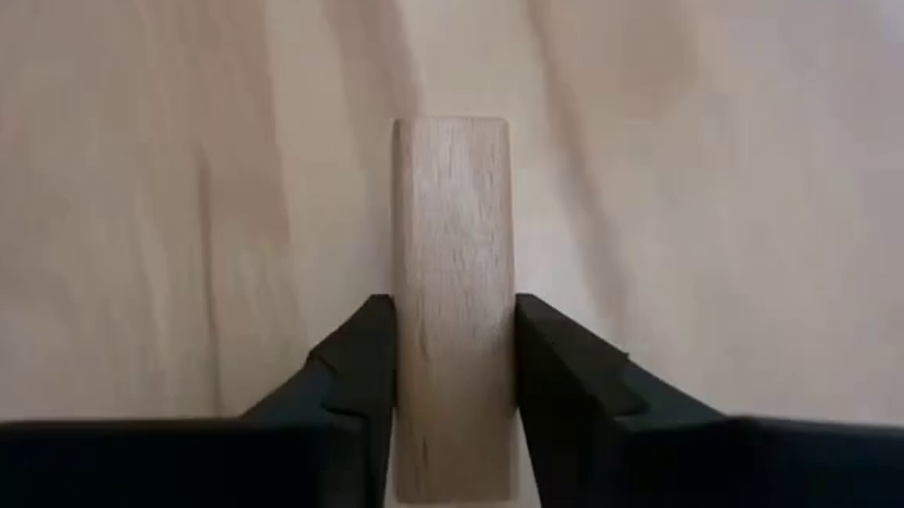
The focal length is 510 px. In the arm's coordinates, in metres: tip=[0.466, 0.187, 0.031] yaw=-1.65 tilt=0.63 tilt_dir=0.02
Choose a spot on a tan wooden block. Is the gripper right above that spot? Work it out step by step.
Tan wooden block: at (452, 304)
Spot straight below the gripper: (453, 313)
Gap right in the image ≈ 0.000 m
Gap up in the image ≈ 0.000 m
Image right, in the arm's axes = (cos(yaw), sin(yaw)) = (cos(-1.65), sin(-1.65)) = (-0.079, -0.997)
Image up, in the arm's axes = (-sin(yaw), cos(yaw)) = (0.997, -0.079)
Move = gap right × image right + gap up × image up = 0.000 × (-0.079, -0.997) + 0.000 × (0.997, -0.079) = (0.000, 0.000) m
Goal = tip + move = (0.466, 0.187) + (0.000, 0.000) = (0.466, 0.187) m
Distance to move = √(0.000² + 0.000²) = 0.000 m
Lined up (within 0.02 m)? 0.000 < 0.02, so yes
